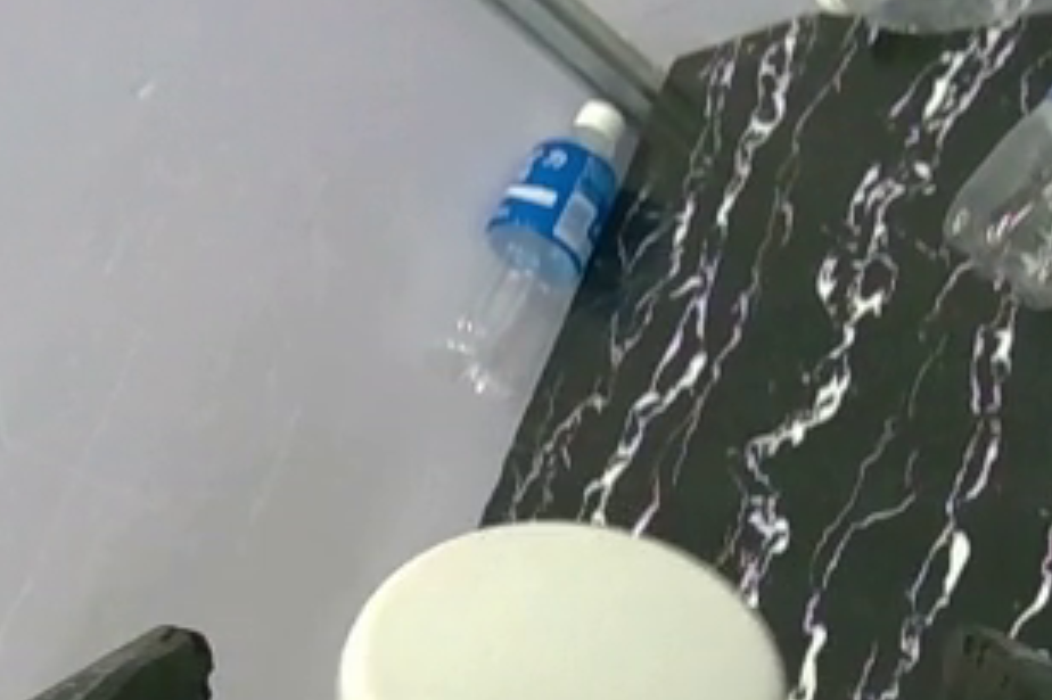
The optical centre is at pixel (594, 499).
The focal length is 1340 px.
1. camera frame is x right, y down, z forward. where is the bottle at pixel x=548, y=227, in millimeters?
-28, -167, 819
